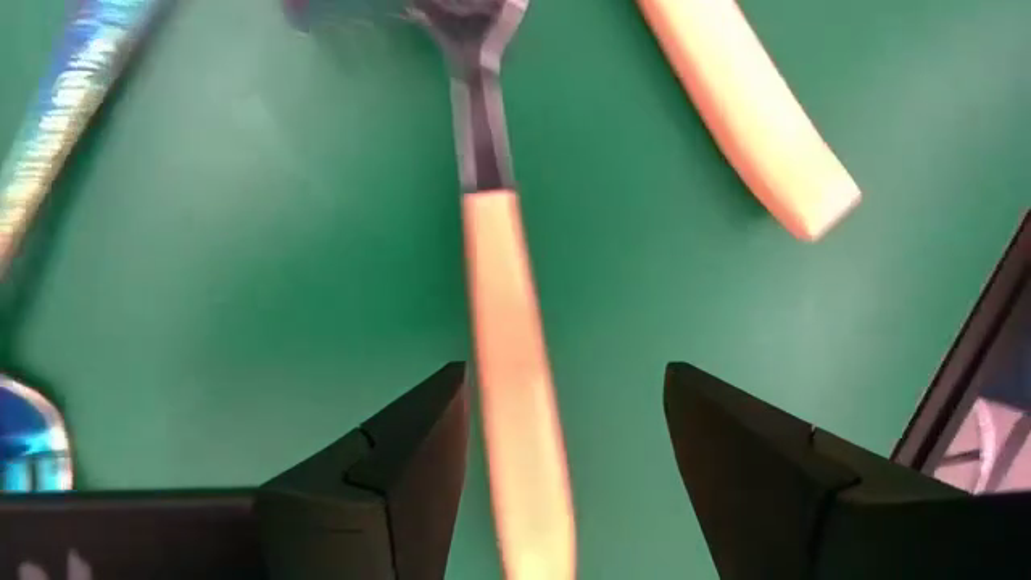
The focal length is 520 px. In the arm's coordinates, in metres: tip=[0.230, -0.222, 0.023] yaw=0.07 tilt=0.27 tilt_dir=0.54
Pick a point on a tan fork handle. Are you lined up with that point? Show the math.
Tan fork handle: pixel (513, 355)
Where the gripper would land: (559, 374)
Error right in the image ≈ -0.010 m
Error up in the image ≈ 0.006 m
Image right, in the arm's axes = (cos(yaw), sin(yaw)) = (cos(0.07), sin(0.07)) = (0.998, 0.070)
Image up, in the arm's axes = (-sin(yaw), cos(yaw)) = (-0.070, 0.998)
Move = error right × image right + error up × image up = -0.010 × (0.998, 0.070) + 0.006 × (-0.070, 0.998) = (-0.010, 0.005) m
Goal = tip + move = (0.230, -0.222) + (-0.010, 0.005) = (0.220, -0.217) m
Length of the move = √((-0.010)² + 0.005²) = 0.011 m
Lined up (within 0.02 m)? 0.011 < 0.02, so yes
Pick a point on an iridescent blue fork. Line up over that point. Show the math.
Iridescent blue fork: pixel (73, 113)
Where the gripper would land: (559, 374)
Error right in the image ≈ -0.091 m
Error up in the image ≈ 0.056 m
Image right, in the arm's axes = (cos(yaw), sin(yaw)) = (cos(0.07), sin(0.07)) = (0.998, 0.070)
Image up, in the arm's axes = (-sin(yaw), cos(yaw)) = (-0.070, 0.998)
Move = error right × image right + error up × image up = -0.091 × (0.998, 0.070) + 0.056 × (-0.070, 0.998) = (-0.095, 0.050) m
Goal = tip + move = (0.230, -0.222) + (-0.095, 0.050) = (0.135, -0.172) m
Length of the move = √((-0.095)² + 0.050²) = 0.107 m
Lined up already (within 0.02 m)? 0.107 ≥ 0.02, so no
